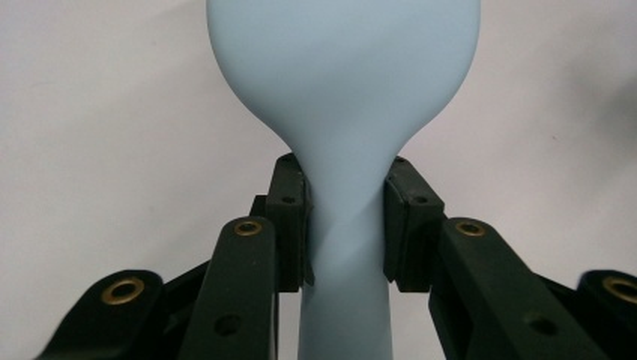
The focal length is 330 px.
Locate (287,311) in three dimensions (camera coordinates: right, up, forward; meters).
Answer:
(-0.018, -0.077, 0.191)

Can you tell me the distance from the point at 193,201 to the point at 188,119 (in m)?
0.064

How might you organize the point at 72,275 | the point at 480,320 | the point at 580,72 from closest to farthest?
the point at 480,320 → the point at 72,275 → the point at 580,72

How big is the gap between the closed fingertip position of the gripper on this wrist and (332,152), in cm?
2.8

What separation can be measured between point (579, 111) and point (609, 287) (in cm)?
29.3

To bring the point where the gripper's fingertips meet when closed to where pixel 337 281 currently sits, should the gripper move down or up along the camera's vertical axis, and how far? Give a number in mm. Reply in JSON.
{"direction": "down", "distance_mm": 27}

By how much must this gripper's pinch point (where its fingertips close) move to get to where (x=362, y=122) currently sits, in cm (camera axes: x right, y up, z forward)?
(0.1, 1.6, -3.1)

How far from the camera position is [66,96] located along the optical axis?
0.754 ft

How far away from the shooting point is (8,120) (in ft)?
0.713

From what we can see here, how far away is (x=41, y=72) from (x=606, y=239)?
42.9cm

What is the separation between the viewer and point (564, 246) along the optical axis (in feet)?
0.754

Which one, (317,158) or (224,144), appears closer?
(317,158)

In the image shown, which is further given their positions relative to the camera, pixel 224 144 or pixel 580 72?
pixel 580 72

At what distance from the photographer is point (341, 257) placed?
0.093m

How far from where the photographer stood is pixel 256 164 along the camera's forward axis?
8.93 inches

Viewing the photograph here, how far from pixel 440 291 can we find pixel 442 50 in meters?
0.057

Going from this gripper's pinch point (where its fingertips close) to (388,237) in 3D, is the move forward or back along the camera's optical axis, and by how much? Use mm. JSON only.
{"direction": "back", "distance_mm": 19}

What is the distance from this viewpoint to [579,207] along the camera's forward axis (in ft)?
0.801

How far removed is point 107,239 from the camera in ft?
0.640

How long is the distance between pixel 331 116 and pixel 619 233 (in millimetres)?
277

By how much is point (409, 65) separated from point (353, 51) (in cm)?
1.4

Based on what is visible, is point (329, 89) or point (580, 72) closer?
point (329, 89)

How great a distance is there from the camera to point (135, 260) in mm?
193

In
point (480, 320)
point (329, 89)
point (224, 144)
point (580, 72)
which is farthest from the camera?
point (580, 72)

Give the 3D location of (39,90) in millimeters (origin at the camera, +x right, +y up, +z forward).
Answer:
(-198, 64, 229)

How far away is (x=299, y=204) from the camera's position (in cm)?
7.9

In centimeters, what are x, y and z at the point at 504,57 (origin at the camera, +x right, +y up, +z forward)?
(17.1, 11.3, 29.9)
